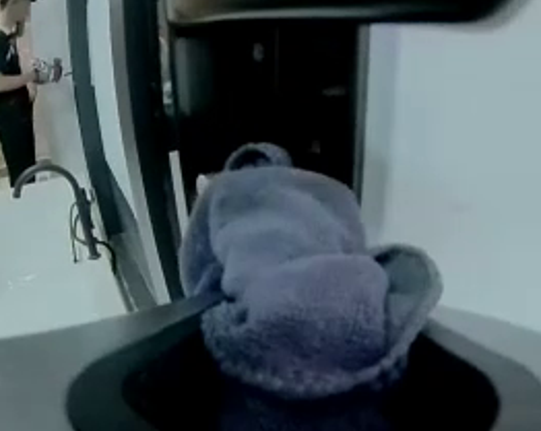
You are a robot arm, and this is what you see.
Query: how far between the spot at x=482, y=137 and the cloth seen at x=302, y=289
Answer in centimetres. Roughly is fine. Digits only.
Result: 7
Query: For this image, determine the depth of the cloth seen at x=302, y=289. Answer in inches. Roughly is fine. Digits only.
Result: 3
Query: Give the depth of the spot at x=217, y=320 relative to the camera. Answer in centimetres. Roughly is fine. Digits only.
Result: 9
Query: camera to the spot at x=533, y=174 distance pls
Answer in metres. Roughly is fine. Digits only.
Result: 0.07
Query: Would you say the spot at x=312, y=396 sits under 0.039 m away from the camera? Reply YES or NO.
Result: NO
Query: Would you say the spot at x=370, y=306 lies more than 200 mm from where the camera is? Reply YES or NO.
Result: NO
